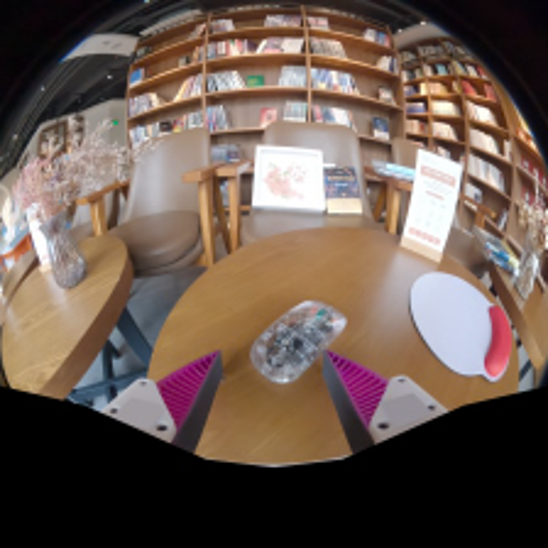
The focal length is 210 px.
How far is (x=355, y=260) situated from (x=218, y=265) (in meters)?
0.237

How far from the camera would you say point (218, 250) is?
1398 mm

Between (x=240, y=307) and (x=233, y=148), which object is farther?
(x=233, y=148)

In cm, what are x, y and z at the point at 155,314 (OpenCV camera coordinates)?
(-65.1, 22.5, 102.9)

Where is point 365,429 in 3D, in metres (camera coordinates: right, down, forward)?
(0.037, 0.063, 0.062)

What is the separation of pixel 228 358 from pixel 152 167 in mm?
1067

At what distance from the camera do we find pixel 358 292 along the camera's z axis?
0.963ft

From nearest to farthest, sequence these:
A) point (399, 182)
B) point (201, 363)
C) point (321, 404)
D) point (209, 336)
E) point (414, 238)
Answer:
point (201, 363) → point (321, 404) → point (209, 336) → point (414, 238) → point (399, 182)

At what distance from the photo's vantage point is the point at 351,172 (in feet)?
2.748

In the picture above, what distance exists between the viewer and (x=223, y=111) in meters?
1.400

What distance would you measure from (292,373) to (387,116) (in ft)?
7.890

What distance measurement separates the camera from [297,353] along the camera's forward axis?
201 mm

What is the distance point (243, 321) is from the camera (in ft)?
0.823

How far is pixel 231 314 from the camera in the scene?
26.0cm

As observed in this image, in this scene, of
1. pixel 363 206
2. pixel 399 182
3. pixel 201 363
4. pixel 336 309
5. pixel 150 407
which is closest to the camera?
pixel 150 407

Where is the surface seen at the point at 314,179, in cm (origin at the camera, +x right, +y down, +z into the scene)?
(17.0, -39.6, 83.9)

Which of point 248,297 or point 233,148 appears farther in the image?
point 233,148

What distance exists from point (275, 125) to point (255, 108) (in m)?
1.125

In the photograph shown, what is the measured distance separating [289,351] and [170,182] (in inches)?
39.69

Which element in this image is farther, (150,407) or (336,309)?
(336,309)

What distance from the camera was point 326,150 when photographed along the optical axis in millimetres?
856

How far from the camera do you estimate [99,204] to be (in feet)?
2.296

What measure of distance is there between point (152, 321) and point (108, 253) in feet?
2.332
